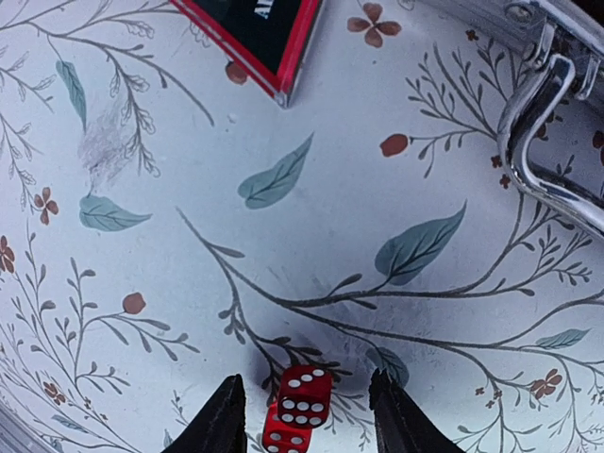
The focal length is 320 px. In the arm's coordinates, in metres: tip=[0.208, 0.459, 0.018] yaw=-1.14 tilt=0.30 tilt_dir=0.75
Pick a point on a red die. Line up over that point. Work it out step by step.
Red die: at (305, 392)
Going straight down, the gripper lands at: (307, 389)
Gap right in the image ≈ -0.001 m
Gap up in the image ≈ 0.004 m
Image right, in the arm's axes = (cos(yaw), sin(yaw)) = (cos(-1.14), sin(-1.14)) = (0.418, -0.909)
Image up, in the arm's axes = (-sin(yaw), cos(yaw)) = (0.909, 0.418)
Move = gap right × image right + gap up × image up = -0.001 × (0.418, -0.909) + 0.004 × (0.909, 0.418) = (0.003, 0.003) m
Target = tip + move = (0.208, 0.459) + (0.003, 0.003) = (0.211, 0.462) m
Distance to move = √(0.003² + 0.003²) = 0.004 m
Lined up already (within 0.02 m)? 0.004 < 0.02, so yes
